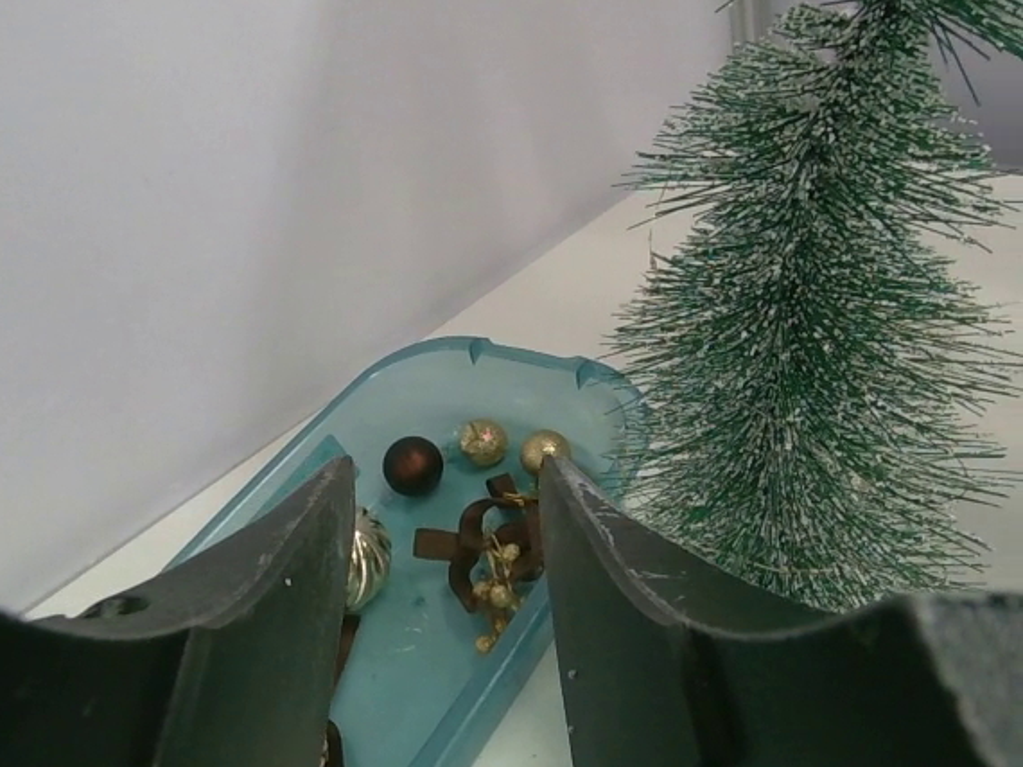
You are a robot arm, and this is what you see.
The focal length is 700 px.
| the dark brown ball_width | 5 centimeters |
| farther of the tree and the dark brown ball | the dark brown ball |
